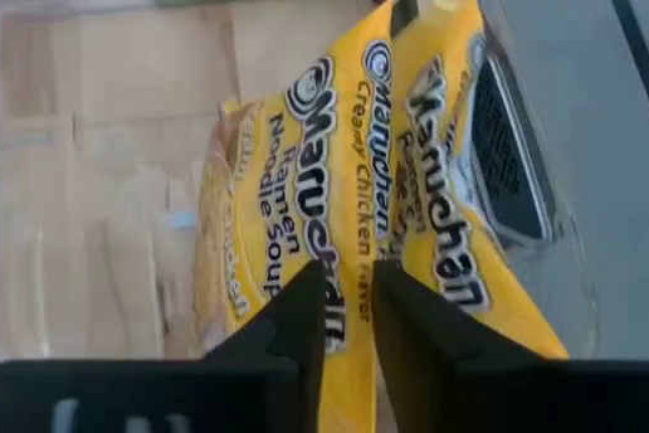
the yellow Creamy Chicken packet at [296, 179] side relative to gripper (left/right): Left
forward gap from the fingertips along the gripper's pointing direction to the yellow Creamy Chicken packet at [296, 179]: 3.4 centimetres
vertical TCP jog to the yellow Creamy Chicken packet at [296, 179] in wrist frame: Up by 1.7 centimetres
